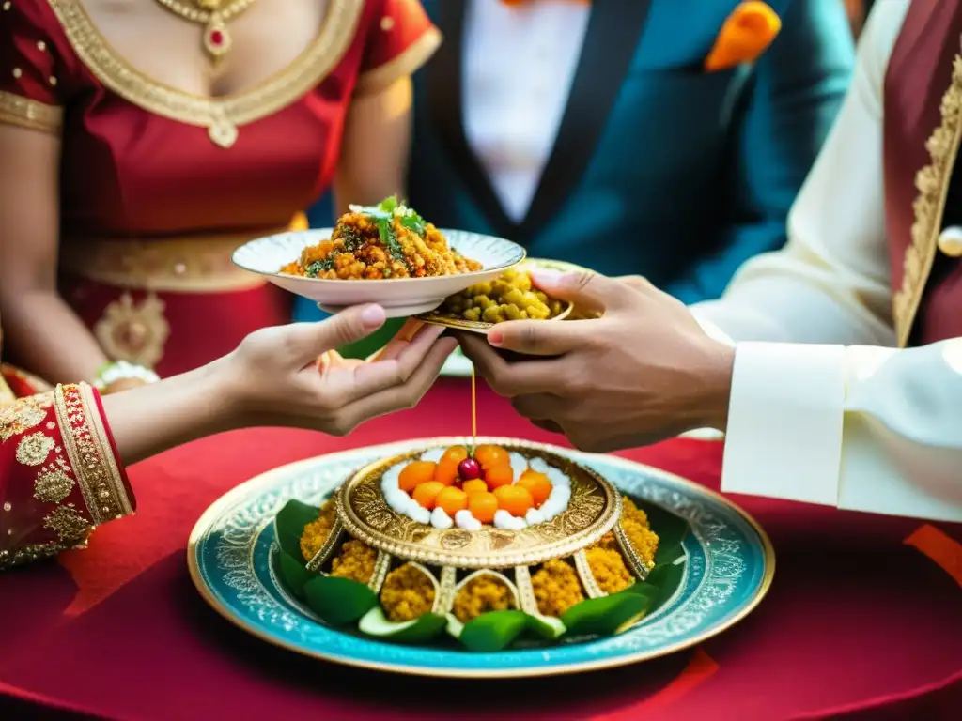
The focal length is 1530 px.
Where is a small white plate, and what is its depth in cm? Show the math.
Pixel: (377, 291)
Edge pixels: (233, 259), (519, 263)
Size in the image = √((519 - 233)² + (263 - 259)²) = 286 px
Real size ≈ 17.7 cm
Depth = focal length × real size / size in the image = 1530 × 17.7 / 286 = 94.7 cm
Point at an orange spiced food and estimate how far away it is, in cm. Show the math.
Pixel: (380, 247)
Edge pixels: (282, 268), (476, 261)
Size in the image = √((476 - 282)² + (268 - 261)²) = 194 px
Real size ≈ 12.2 cm
Depth = focal length × real size / size in the image = 1530 × 12.2 / 194 = 96.2 cm
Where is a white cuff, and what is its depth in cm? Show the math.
Pixel: (785, 423)
Edge pixels: (779, 496), (791, 345)
Size in the image = √((791 - 779)² + (496 - 345)²) = 151 px
Real size ≈ 9.9 cm
Depth = focal length × real size / size in the image = 1530 × 9.9 / 151 = 100.3 cm
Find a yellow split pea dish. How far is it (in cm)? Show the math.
Pixel: (480, 549)
Edge pixels: (278, 549), (682, 552)
Size in the image = √((682 - 278)² + (552 - 549)²) = 404 px
Real size ≈ 24.3 cm
Depth = focal length × real size / size in the image = 1530 × 24.3 / 404 = 92.0 cm
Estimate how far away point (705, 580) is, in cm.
94.1
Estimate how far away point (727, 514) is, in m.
1.030
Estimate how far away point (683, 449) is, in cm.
118.8
